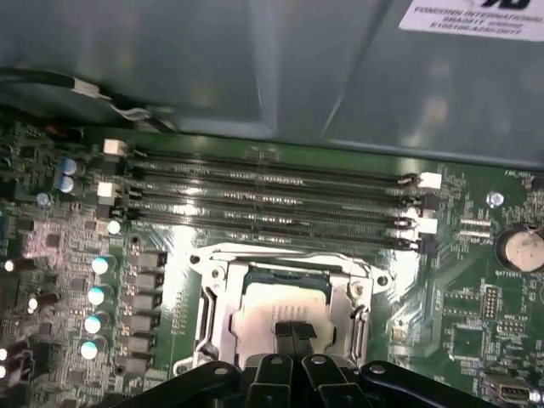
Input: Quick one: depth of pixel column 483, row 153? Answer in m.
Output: Close to 0.160 meters.
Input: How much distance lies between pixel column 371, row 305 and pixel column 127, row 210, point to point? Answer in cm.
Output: Somewhere around 13.1 centimeters.
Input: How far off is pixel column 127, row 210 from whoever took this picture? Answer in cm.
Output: About 16.6 centimeters from the camera.
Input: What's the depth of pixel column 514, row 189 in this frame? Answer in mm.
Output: I'd say 170 millimeters.
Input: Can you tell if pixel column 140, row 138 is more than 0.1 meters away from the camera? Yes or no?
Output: Yes
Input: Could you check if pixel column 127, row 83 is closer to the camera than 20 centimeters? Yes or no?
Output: Yes
